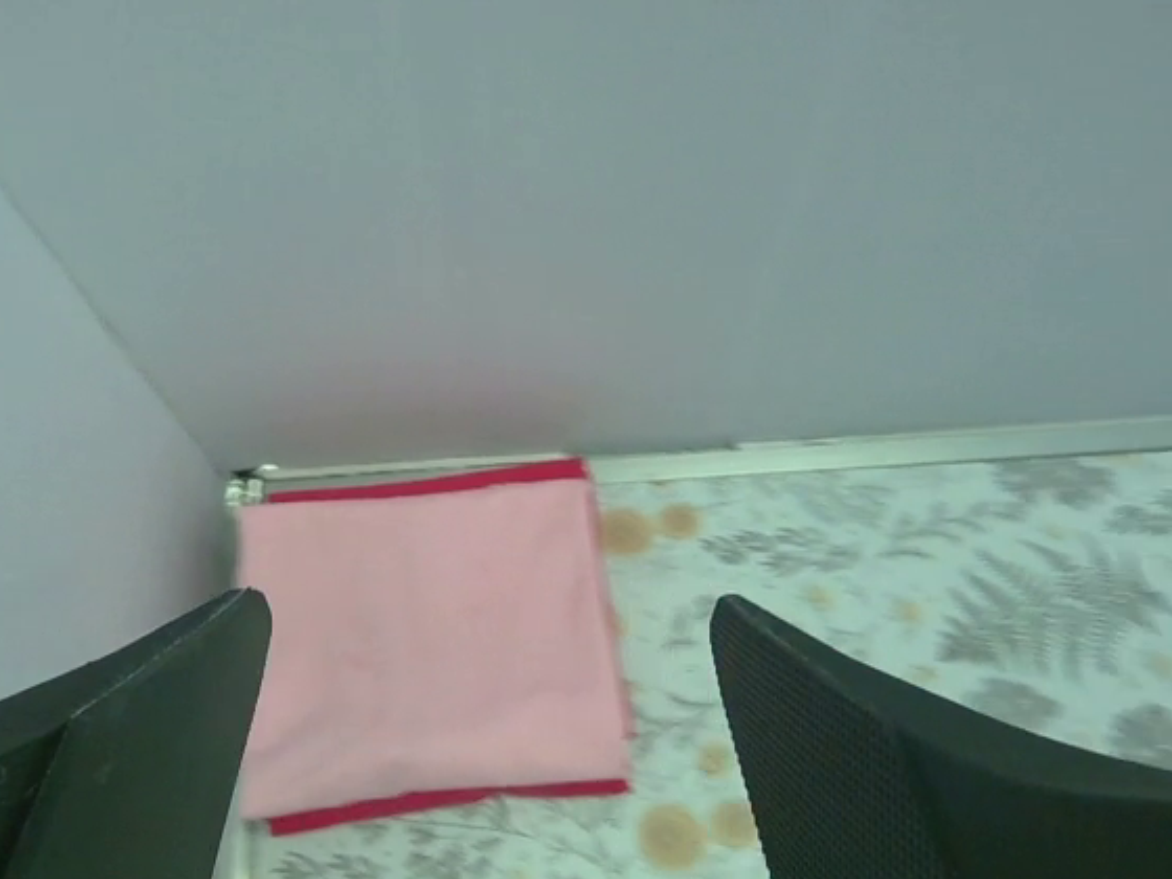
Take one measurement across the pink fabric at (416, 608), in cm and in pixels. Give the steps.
Actual size ≈ 20.5 cm
Endpoints: (402, 486), (439, 792)
Apparent size = √((439 − 402)² + (792 − 486)²) = 308 px
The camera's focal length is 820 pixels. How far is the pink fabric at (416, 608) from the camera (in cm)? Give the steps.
Distance = focal length × actual size ÷ apparent size = 820 × 20.5 ÷ 308 = 54.6 cm
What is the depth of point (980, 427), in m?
0.602
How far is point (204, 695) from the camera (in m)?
0.120
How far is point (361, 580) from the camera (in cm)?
53.9
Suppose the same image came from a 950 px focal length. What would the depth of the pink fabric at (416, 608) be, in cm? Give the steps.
Distance = focal length × actual size ÷ apparent size = 950 × 20.5 ÷ 308 = 63.2 cm
